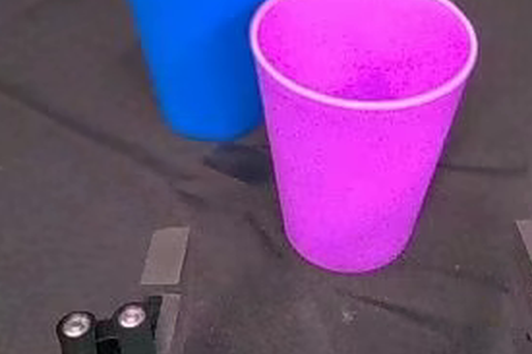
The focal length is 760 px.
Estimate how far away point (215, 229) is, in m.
0.27
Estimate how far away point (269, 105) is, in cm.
21.5
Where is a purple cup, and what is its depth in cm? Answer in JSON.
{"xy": [366, 59], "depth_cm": 25.5}
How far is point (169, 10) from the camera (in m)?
0.26
